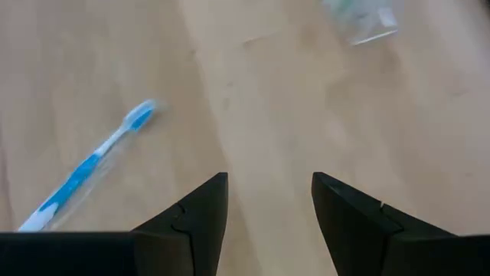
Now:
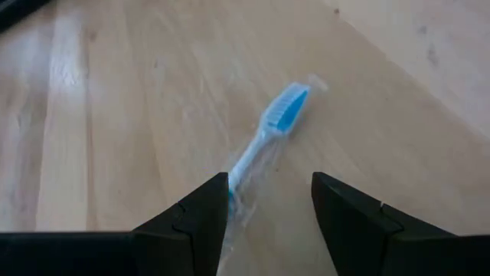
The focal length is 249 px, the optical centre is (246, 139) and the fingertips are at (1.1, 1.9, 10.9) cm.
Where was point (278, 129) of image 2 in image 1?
[132, 128]
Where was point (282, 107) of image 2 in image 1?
[136, 117]
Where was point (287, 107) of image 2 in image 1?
[138, 117]
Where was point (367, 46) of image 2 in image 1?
[199, 86]
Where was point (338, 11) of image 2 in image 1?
[194, 52]
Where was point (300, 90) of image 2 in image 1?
[148, 107]
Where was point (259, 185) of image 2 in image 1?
[115, 158]
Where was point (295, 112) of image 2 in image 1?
[142, 121]
